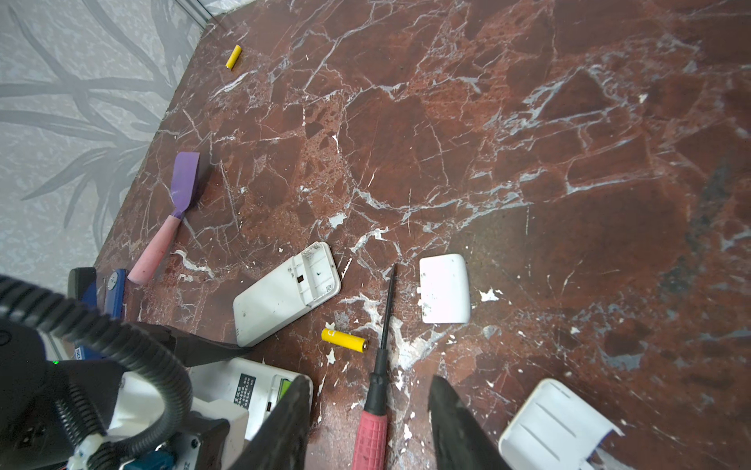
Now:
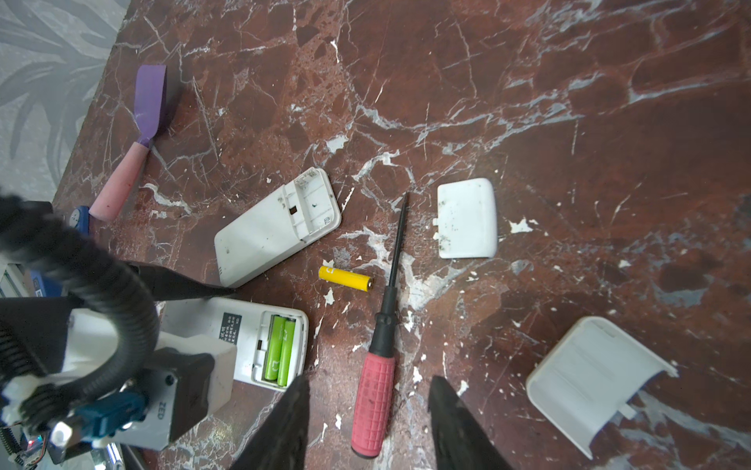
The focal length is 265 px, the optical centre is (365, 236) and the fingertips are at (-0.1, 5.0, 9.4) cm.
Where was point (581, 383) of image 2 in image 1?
[546, 440]
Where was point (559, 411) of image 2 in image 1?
[529, 466]
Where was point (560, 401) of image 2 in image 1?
[529, 458]
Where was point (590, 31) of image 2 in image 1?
[533, 135]
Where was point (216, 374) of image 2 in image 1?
[230, 438]
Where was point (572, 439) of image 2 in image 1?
out of view
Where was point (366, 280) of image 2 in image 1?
[362, 342]
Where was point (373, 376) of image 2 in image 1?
[367, 434]
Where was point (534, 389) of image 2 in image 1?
[506, 446]
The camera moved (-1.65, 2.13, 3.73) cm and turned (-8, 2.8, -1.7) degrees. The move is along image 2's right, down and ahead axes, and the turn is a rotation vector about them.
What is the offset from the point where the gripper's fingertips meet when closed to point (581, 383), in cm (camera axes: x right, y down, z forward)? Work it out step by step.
In image 1: (546, 440)
Lens distortion: small
Corrected for the turn = (546, 440) rotated by (8, -2.8, 1.7) degrees = (508, 386)
Parallax in x = 508 - 581 = -73 px
Pixels from centre = 508 - 365 = 143 px
Depth = (focal length * move right - pixels from centre * move ahead) / parallax = (265 * (-1.65) - 143 * 3.73) / (-73) = (-437.25 - 533.39) / (-73) = -970.64 / (-73) = 13.3 cm
Right of the camera ~ 10.9 cm
Down from the camera ~ 6.9 cm
From the fingertips = (right, down, depth) - fingertips = (10.9, 6.9, 13.3) - (-0.1, 5.0, 9.4) = (11.0, 1.9, 3.9) cm
If I closed now, would that point be between the fingertips? no
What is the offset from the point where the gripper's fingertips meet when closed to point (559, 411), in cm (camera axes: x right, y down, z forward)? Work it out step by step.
In image 1: (529, 466)
Lens distortion: small
Corrected for the turn = (529, 466) rotated by (8, -2.8, 1.7) degrees = (491, 407)
Parallax in x = 491 - 559 = -68 px
Pixels from centre = 491 - 365 = 126 px
Depth = (focal length * move right - pixels from centre * move ahead) / parallax = (265 * (-1.65) - 126 * 3.73) / (-68) = (-437.25 - 469.98) / (-68) = -907.23 / (-68) = 13.3 cm
Right of the camera ~ 9.8 cm
Down from the camera ~ 8.2 cm
From the fingertips = (right, down, depth) - fingertips = (9.8, 8.2, 13.3) - (-0.1, 5.0, 9.4) = (9.9, 3.2, 3.9) cm
If I closed now, would that point be between the fingertips? no
